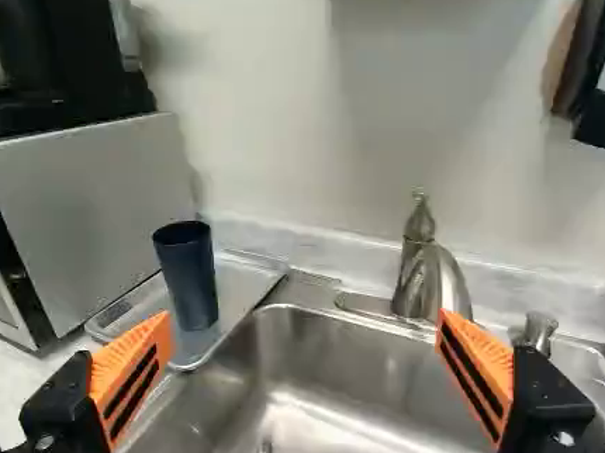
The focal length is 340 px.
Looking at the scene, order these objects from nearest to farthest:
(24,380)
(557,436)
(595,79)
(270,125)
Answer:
(557,436), (595,79), (24,380), (270,125)

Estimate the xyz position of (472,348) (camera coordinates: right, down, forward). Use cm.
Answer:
(7.2, 5.2, 14.1)

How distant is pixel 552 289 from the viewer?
557 mm

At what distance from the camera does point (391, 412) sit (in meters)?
0.594

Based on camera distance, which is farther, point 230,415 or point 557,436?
point 230,415

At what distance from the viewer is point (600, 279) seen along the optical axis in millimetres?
538

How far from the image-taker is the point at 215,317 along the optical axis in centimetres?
57.5

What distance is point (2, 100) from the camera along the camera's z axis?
1.516ft

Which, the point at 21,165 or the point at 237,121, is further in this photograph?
the point at 237,121

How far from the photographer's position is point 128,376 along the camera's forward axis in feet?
0.447

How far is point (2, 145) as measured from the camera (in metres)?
0.403

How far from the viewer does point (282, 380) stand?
661 millimetres

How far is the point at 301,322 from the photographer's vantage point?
625 millimetres

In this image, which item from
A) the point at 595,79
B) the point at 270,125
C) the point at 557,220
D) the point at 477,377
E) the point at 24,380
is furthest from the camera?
the point at 270,125

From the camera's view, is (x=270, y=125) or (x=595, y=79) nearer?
(x=595, y=79)

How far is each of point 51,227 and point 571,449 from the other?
0.573 m

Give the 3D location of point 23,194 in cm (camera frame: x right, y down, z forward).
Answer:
(-35.5, -3.9, 43.0)

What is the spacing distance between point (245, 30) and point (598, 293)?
2.442ft

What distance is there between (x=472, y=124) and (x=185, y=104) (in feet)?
1.846

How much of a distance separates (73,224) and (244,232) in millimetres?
341

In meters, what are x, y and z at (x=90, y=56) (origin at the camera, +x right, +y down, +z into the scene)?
(-0.315, -0.251, 0.514)

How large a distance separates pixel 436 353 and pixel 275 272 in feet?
1.135

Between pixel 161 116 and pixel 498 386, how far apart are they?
0.655m
